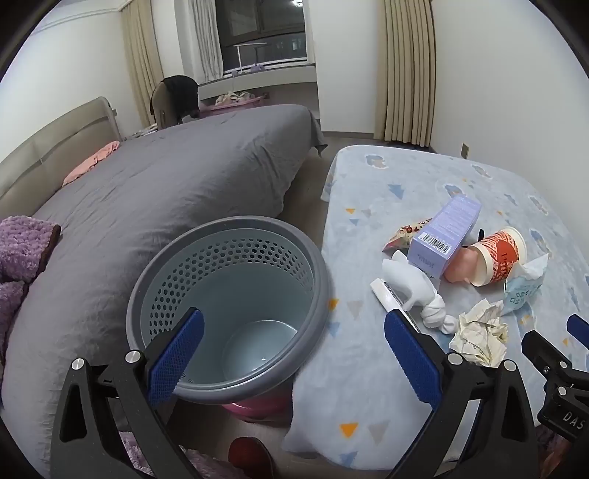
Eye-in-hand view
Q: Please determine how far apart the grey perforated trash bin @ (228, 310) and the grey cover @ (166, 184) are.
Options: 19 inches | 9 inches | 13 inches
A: 13 inches
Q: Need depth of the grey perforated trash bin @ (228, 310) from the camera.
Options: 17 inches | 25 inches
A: 17 inches
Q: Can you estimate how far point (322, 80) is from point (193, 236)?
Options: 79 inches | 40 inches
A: 79 inches
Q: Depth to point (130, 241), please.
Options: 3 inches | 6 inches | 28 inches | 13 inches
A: 13 inches
